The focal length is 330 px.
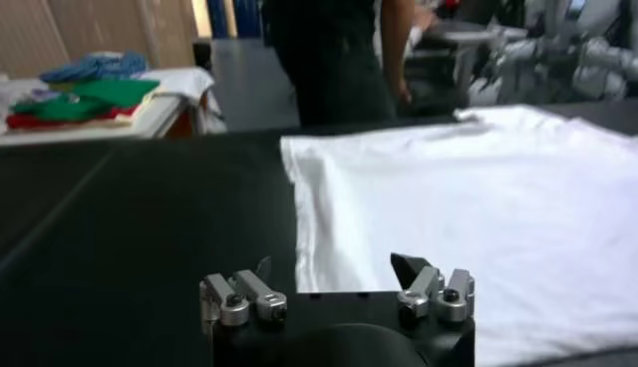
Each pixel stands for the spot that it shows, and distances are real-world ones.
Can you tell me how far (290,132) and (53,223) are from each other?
1.222ft

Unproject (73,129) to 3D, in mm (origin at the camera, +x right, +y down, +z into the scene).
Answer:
(-493, -110, 649)

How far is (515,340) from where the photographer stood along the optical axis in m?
0.254

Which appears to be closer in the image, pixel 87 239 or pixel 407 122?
pixel 87 239

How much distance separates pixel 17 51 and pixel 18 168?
1.786 metres

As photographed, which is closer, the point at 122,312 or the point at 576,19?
the point at 122,312

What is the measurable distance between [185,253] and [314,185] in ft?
0.566

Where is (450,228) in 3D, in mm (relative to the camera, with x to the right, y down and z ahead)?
(143, 49, 357)

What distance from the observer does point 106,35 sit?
5.941 feet

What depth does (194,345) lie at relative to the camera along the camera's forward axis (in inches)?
10.41

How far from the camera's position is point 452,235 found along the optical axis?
1.142ft

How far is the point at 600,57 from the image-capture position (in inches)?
53.36

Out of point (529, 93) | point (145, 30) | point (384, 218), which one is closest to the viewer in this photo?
point (384, 218)

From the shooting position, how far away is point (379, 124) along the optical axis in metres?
0.623

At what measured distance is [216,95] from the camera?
11.930ft

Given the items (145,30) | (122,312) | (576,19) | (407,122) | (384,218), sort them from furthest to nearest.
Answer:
1. (145,30)
2. (576,19)
3. (407,122)
4. (384,218)
5. (122,312)

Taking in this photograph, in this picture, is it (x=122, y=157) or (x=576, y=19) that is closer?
(x=122, y=157)

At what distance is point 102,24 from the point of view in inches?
70.14

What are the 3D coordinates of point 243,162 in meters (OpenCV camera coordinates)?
(-0.119, -0.035, 0.517)

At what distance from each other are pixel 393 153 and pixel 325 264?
249mm

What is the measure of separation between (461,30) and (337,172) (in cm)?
138.5

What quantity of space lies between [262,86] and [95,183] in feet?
11.693

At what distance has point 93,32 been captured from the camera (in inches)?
70.85
